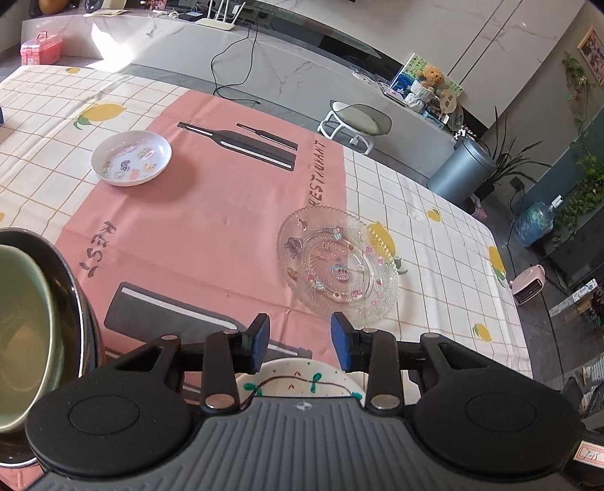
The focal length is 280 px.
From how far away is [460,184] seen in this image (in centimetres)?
136.6

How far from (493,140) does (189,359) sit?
215.0cm

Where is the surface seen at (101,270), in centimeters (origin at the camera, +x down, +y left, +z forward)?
(1.6, 17.2, 19.6)

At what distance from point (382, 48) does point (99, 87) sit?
59.05 inches

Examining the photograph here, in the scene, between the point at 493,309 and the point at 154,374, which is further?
the point at 493,309

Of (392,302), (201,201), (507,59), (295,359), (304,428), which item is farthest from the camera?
(507,59)

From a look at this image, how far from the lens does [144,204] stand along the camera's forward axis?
0.250 metres

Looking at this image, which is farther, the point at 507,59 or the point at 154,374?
the point at 507,59

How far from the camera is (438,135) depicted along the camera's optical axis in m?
1.384

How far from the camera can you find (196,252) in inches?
9.78

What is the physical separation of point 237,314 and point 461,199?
1586 millimetres

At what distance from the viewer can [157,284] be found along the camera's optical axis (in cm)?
21.5

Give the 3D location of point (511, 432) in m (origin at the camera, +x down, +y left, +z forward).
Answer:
(0.039, -0.045, 0.039)

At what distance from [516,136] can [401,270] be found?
190.5 centimetres

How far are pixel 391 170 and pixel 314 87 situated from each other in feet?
3.355

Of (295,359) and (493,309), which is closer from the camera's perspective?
(295,359)

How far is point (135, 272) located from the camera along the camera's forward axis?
0.211 m

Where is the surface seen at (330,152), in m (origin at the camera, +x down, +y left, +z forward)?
(-0.168, -0.047, 0.452)

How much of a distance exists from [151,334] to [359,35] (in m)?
1.682

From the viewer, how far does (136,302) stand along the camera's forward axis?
19.8 centimetres

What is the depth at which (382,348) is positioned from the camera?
0.292 ft

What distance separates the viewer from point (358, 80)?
1.265m

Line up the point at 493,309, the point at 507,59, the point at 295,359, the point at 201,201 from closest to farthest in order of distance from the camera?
the point at 295,359
the point at 201,201
the point at 493,309
the point at 507,59
